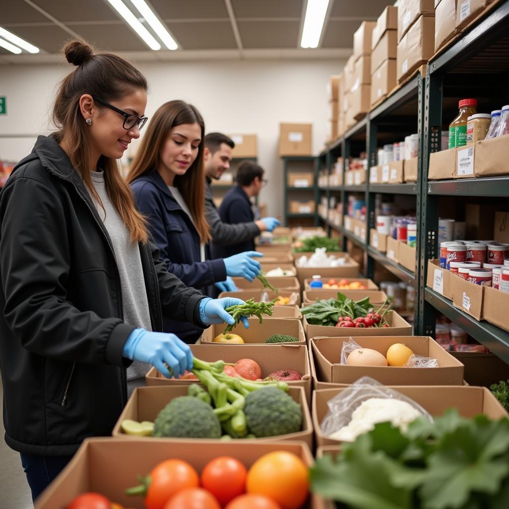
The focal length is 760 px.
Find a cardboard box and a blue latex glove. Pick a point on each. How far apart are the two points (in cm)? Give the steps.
Cardboard box: at (424, 398), depth ≈ 174.5 cm
Blue latex glove: at (159, 351), depth ≈ 171.6 cm
Difference across the image ≈ 61.7 cm
Depth difference = 174.5 - 171.6 = 2.9 cm
Distance = sqrt(difference across the image^2 + depth difference^2) = sqrt(61.7^2 + 2.9^2) = 61.8 cm
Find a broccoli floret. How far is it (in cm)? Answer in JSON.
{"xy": [187, 420], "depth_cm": 155.0}
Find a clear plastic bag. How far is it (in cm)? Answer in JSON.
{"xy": [358, 398], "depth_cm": 171.8}
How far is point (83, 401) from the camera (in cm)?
183.9
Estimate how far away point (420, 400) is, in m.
1.746
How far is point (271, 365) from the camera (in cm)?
211.7
